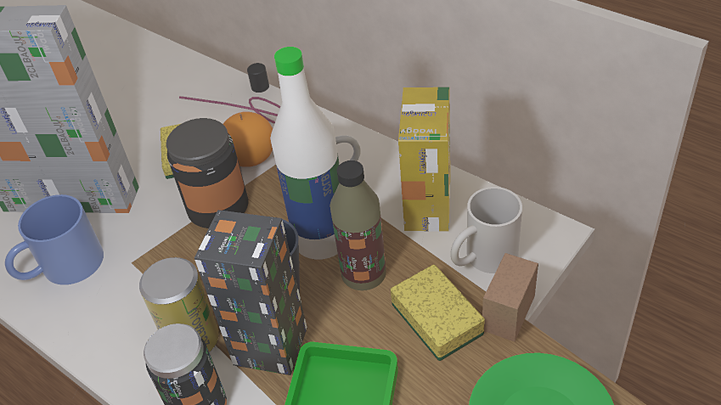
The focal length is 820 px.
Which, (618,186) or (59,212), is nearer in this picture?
(59,212)

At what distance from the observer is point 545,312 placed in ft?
5.68

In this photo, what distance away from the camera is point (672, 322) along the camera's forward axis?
183.8 centimetres

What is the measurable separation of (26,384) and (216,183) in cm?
108.7

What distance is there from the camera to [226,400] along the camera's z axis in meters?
0.93

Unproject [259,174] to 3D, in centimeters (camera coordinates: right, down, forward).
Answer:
(-14.8, -4.1, 119.4)

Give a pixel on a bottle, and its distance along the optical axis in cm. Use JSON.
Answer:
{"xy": [305, 159], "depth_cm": 94.1}

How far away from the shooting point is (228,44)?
1.85 m

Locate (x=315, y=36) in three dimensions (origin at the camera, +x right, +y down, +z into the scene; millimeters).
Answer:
(-90, -331, 1632)

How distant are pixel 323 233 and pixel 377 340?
154 millimetres

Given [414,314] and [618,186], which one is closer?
[414,314]

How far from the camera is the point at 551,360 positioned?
91.9cm

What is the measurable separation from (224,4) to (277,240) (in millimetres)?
1046

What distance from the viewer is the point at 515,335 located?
95.4cm

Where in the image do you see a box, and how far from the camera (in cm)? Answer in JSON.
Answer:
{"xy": [509, 296], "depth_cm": 92.5}

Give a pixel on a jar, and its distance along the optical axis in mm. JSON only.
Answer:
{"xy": [205, 170], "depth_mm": 1041}

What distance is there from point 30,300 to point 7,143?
210 millimetres

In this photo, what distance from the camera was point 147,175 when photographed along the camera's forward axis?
1213mm

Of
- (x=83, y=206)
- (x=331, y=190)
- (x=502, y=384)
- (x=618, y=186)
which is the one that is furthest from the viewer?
(x=618, y=186)

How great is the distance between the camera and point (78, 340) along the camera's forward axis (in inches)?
40.03
